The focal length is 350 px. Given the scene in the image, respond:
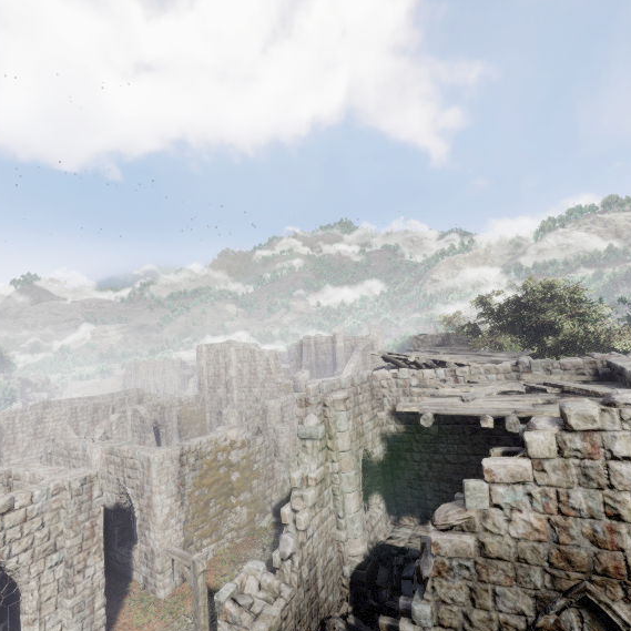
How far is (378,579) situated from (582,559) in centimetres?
802

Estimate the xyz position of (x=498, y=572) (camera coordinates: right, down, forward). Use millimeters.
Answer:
(3090, 4379, 6174)

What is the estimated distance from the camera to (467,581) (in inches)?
250

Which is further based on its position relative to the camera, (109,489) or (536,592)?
(109,489)

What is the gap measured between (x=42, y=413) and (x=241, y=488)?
2374 cm

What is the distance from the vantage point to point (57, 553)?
12533 mm

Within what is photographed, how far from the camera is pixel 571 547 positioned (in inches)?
226

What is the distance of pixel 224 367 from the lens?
1655 inches

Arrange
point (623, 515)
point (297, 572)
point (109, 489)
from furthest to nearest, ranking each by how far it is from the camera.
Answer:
point (109, 489)
point (297, 572)
point (623, 515)

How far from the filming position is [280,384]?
1488 inches

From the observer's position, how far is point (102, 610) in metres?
13.4

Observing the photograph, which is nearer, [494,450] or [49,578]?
[494,450]

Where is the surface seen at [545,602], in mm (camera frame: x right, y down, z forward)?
(3682, 4639, 5890)

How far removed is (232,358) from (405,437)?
27891 millimetres

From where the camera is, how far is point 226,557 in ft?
60.0

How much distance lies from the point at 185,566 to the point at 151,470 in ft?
24.5

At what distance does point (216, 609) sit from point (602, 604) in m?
7.60

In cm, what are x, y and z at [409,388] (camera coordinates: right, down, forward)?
(437, 347, 1674)

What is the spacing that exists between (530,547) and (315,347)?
40.8 metres

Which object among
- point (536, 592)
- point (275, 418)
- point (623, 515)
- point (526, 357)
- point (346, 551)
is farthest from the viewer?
point (275, 418)

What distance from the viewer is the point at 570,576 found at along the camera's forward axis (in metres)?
5.77

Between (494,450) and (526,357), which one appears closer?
(494,450)

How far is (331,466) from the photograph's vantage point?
12.0 meters
